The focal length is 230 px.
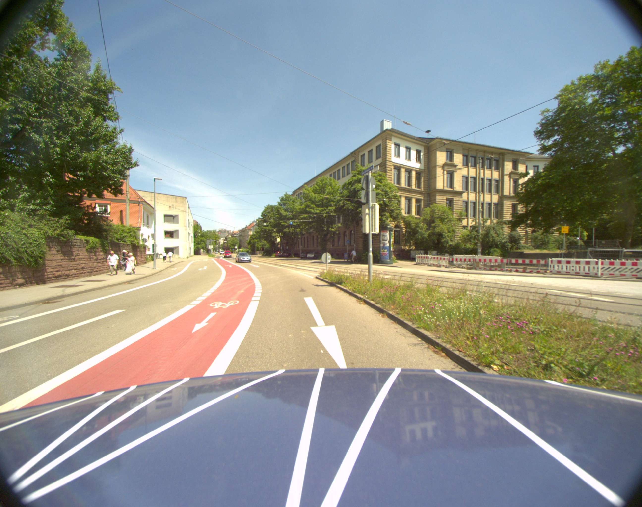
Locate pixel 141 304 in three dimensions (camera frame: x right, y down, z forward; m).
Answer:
(-6.34, 1.69, 7.89)

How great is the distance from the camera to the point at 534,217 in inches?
1001

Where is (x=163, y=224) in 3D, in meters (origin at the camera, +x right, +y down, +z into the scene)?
(-33.75, -6.66, 47.92)

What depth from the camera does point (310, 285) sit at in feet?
36.2

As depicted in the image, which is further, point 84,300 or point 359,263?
point 359,263

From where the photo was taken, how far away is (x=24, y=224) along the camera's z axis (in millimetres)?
10597

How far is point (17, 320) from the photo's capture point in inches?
246

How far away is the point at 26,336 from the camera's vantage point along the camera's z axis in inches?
193

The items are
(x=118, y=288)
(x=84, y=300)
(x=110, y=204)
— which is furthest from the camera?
(x=110, y=204)

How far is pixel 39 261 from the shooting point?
34.2 ft

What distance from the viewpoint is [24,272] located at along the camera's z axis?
10.1 meters

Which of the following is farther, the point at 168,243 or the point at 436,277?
the point at 168,243

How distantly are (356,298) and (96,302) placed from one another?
9.50m

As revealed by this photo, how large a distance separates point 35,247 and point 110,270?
5.33m

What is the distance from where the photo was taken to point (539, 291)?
9207 mm

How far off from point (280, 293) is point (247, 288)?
8.00 ft

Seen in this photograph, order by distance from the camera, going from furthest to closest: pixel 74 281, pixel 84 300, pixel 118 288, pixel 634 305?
pixel 74 281 → pixel 118 288 → pixel 84 300 → pixel 634 305

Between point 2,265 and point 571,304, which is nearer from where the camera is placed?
point 571,304

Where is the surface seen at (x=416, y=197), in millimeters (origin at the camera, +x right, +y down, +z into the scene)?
(15315, -9487, 36689)

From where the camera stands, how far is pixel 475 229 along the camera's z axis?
25790 mm

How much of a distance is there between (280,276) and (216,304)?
803cm

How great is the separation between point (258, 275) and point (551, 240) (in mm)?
49810

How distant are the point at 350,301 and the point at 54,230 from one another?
15539 millimetres
